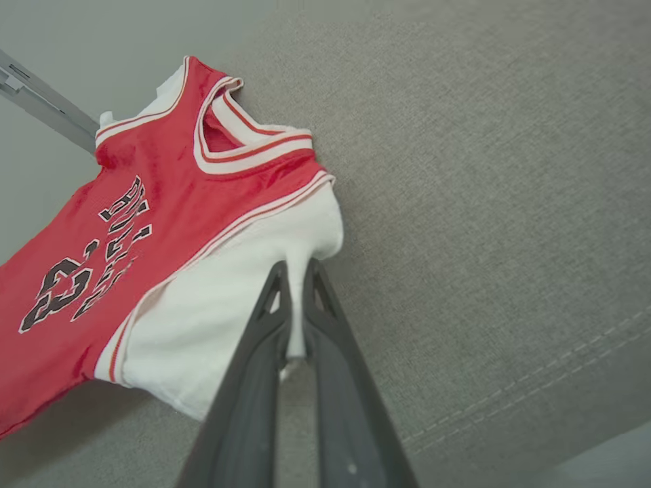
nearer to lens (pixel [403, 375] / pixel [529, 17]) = pixel [403, 375]
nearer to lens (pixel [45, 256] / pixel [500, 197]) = pixel [500, 197]
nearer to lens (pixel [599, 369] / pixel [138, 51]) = pixel [599, 369]
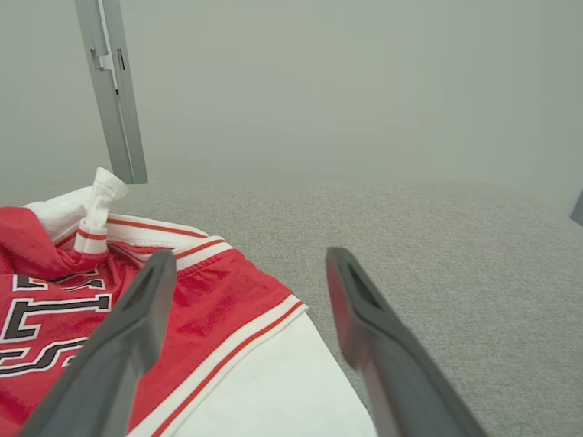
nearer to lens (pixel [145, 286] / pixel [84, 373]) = pixel [84, 373]
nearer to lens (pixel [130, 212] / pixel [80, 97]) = pixel [130, 212]
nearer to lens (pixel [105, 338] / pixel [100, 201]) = pixel [105, 338]
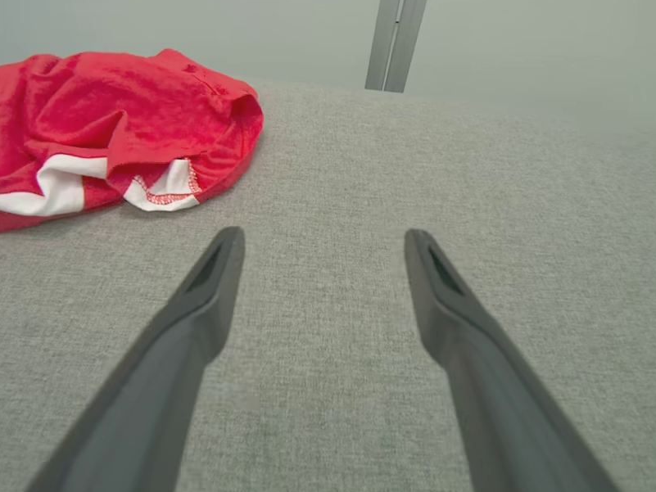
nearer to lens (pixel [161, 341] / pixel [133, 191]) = pixel [161, 341]
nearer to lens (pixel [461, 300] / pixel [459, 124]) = pixel [461, 300]
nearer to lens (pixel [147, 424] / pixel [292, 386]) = pixel [147, 424]
